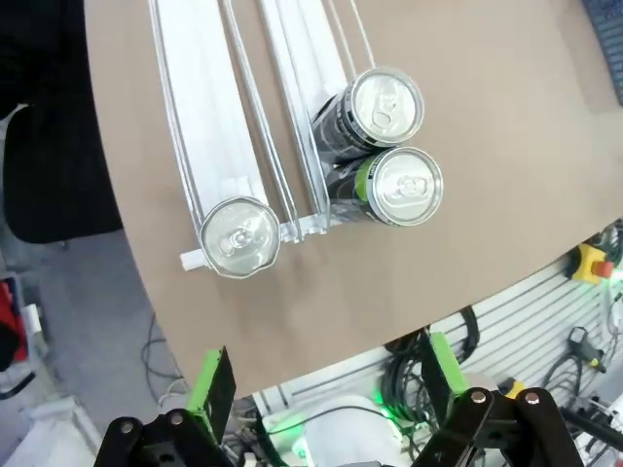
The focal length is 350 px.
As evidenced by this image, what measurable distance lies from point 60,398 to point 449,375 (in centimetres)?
164.5

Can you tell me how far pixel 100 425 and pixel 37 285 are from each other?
64.7cm

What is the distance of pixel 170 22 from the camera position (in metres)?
0.300

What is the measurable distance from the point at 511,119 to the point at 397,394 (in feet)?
1.508

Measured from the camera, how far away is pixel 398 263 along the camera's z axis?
0.396m

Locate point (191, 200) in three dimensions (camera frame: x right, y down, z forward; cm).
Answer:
(-12.7, -5.1, 33.4)

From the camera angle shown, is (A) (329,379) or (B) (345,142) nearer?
(B) (345,142)

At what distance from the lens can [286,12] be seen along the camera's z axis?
0.325 metres

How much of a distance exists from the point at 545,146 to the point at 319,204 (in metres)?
0.357

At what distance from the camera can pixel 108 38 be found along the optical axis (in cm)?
28.9

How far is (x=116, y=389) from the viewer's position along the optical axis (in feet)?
3.895

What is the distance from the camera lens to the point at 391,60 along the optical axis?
1.192 feet

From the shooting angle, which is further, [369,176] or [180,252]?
[180,252]

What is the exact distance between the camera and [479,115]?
0.397 m

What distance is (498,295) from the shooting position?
0.604 metres

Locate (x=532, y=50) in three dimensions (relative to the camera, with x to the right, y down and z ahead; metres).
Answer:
(0.330, -0.311, 0.407)

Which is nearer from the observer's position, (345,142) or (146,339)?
(345,142)
